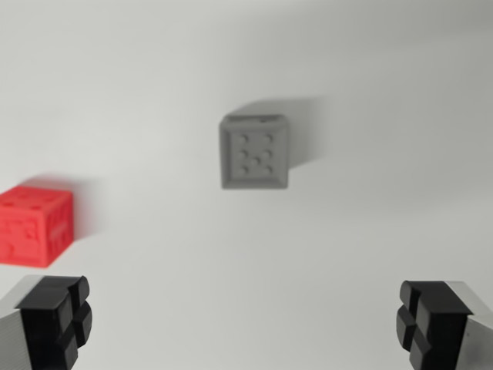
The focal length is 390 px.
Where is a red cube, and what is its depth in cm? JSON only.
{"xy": [36, 216], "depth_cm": 32.8}
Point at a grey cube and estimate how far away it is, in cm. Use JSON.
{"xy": [254, 140], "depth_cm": 30.9}
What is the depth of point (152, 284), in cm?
40.2
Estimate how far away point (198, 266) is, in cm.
39.5
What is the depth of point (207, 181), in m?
0.370
